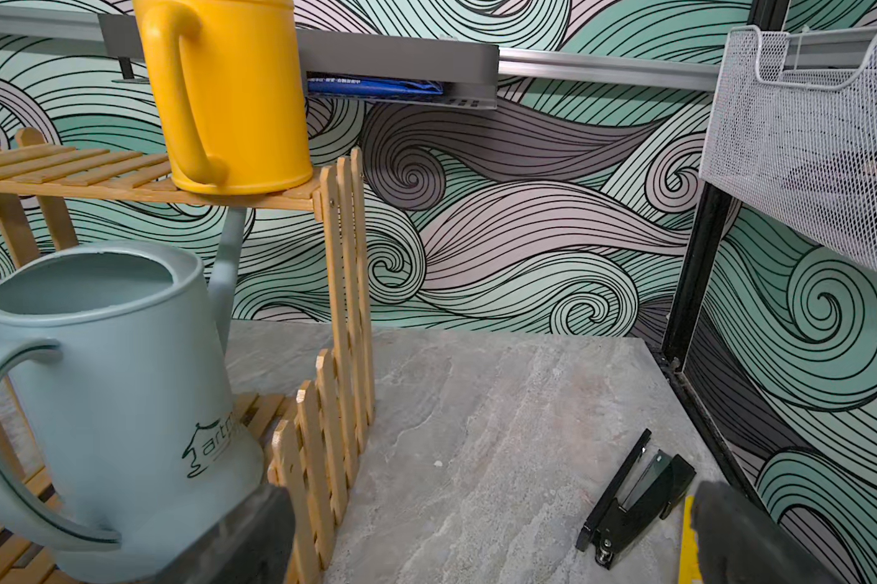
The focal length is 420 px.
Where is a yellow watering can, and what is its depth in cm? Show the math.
Location: (218, 28)
Opposite edges: (154, 91), (300, 74)
Size in pixels = sqrt((300 - 154)**2 + (91 - 74)**2) = 147 px
True size ~ 9.3 cm
Distance = focal length * true size / size in pixels = 420 * 9.3 / 147 = 26.6 cm
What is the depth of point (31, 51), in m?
0.555
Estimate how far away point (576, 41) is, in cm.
57.4
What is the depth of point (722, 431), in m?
0.578
